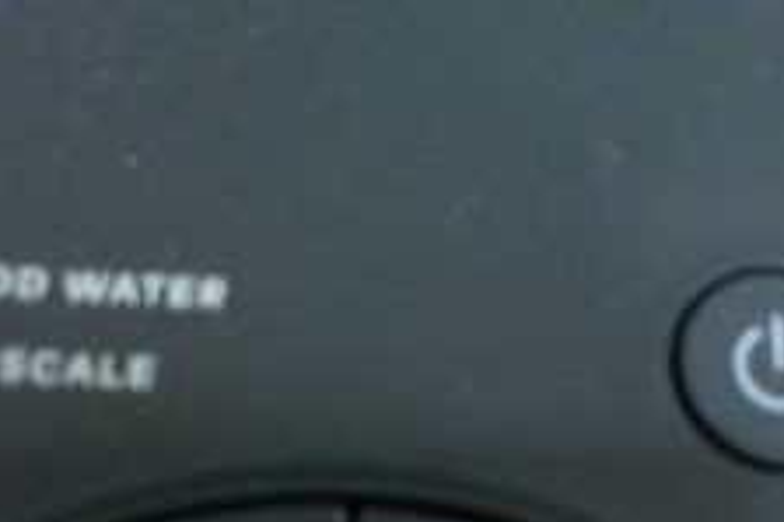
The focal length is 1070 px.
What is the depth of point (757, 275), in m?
0.06
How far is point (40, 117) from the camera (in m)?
0.06
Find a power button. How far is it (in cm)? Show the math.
Location: (778, 362)
Endpoints: (780, 275), (780, 464)
Size in pixels = 464 − 275 = 189 px
Actual size ≈ 1.1 cm
Distance from the camera = focal length × actual size / size in pixels = 1070 × 1.1 / 189 = 6.2 cm
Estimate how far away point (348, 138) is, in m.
0.06
